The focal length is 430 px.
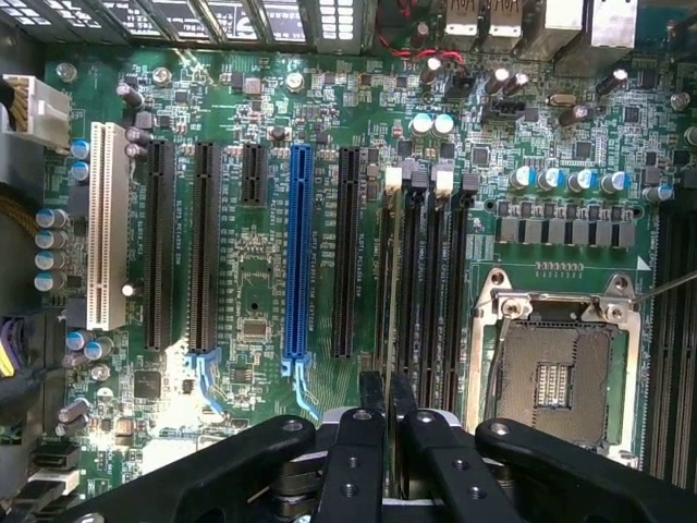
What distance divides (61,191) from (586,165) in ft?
0.757

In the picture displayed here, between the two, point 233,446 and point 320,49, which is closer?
point 233,446

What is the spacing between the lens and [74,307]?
0.182m

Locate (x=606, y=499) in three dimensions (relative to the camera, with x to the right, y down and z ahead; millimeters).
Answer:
(48, 44, 79)

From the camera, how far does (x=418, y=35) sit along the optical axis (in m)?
0.177

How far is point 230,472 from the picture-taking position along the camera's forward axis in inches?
3.40

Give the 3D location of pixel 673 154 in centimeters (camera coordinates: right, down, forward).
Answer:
(14.4, -5.0, 18.7)

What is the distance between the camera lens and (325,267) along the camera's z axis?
0.618 feet

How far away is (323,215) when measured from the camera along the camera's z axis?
0.188 meters

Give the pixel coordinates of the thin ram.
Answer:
(386,305)

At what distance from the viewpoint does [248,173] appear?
0.588 feet

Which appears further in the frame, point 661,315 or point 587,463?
point 661,315

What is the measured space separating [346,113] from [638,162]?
131 mm

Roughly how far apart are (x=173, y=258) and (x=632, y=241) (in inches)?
7.84

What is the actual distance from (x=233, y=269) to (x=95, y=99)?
0.312 ft

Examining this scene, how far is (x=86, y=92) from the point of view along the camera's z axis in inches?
7.25

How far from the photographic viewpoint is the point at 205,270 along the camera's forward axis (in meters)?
0.178
